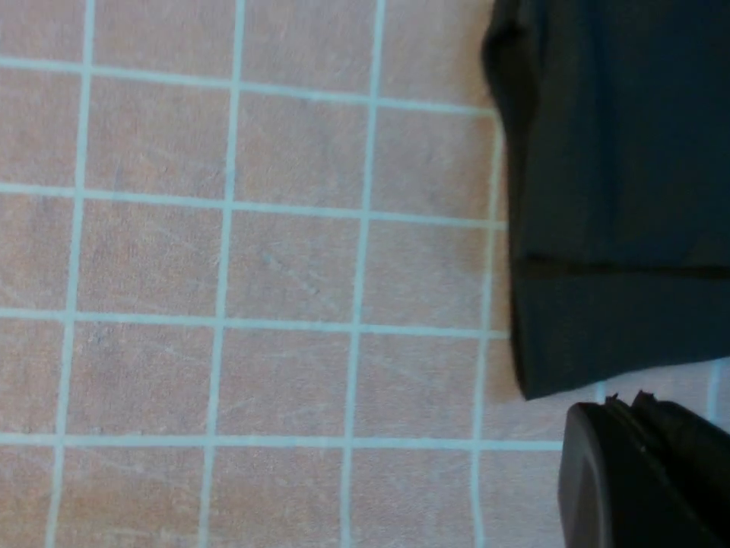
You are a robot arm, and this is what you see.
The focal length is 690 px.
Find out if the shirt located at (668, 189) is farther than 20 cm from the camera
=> Yes.
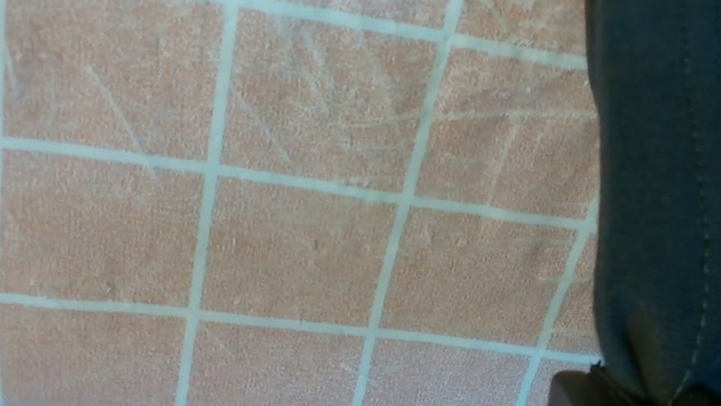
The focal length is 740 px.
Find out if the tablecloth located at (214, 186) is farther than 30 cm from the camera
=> No.
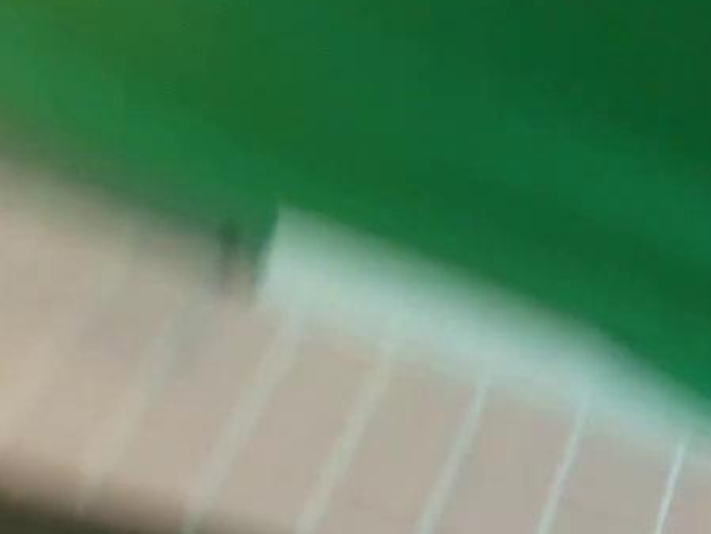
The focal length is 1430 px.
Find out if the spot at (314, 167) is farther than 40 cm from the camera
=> Yes.
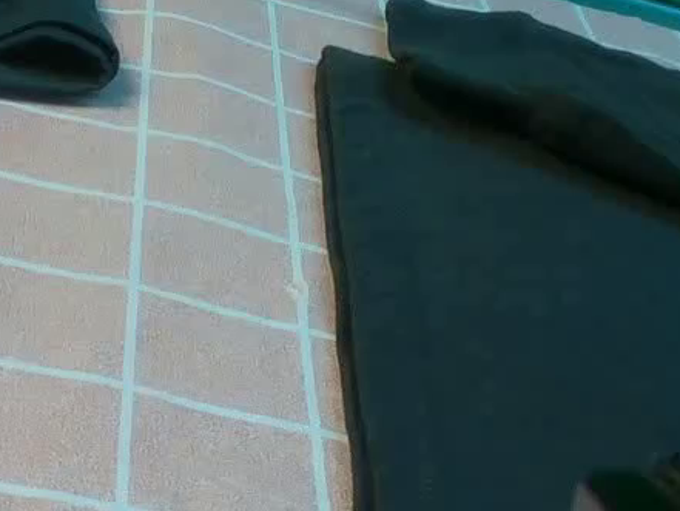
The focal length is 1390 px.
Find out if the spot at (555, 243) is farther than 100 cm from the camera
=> No.
